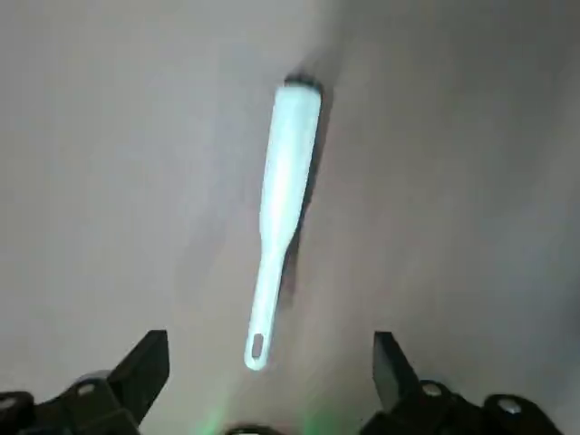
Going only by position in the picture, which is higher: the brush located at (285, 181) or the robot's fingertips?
the brush located at (285, 181)
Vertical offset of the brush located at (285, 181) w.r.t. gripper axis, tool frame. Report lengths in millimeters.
66 mm up
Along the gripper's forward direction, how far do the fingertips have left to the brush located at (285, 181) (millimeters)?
171 mm
